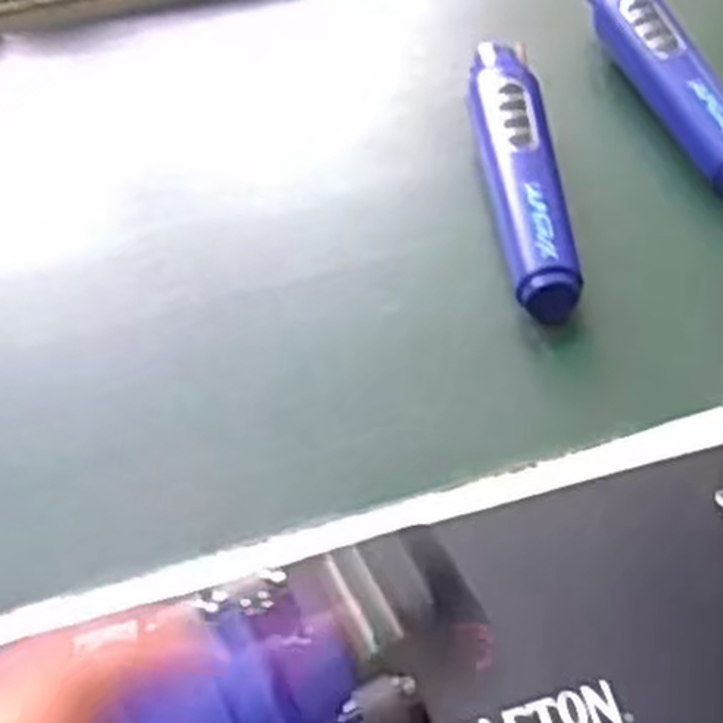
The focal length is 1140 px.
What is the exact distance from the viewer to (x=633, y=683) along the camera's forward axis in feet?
1.31

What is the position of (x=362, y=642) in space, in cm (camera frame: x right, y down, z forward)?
(0.0, 5.7, 22.9)

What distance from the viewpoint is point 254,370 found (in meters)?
0.53

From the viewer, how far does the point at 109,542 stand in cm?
50.0

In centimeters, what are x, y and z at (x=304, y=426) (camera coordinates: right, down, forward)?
(-2.5, 2.9, 51.0)

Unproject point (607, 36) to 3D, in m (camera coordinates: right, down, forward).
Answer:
(0.135, -0.178, 0.616)

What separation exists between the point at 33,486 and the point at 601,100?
35.7 centimetres

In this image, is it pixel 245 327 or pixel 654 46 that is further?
pixel 654 46

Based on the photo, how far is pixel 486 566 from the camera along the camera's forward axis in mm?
434

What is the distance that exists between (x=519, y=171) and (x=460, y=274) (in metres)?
0.06

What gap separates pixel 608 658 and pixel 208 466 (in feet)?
0.64

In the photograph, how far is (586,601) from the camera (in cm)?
42.2

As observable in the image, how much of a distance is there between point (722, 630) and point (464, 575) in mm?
97

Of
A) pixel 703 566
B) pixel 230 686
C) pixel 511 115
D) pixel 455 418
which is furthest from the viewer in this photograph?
pixel 511 115

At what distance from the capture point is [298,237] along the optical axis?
0.58 meters

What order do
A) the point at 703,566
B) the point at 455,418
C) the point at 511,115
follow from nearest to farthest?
1. the point at 703,566
2. the point at 455,418
3. the point at 511,115

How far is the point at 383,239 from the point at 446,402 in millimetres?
110

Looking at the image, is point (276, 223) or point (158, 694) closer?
point (158, 694)

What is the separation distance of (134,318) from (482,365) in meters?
0.16

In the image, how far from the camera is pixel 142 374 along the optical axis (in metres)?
0.53

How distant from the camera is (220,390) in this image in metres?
0.52

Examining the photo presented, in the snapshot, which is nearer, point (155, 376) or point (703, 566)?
point (703, 566)

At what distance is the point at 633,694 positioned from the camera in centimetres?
39.6
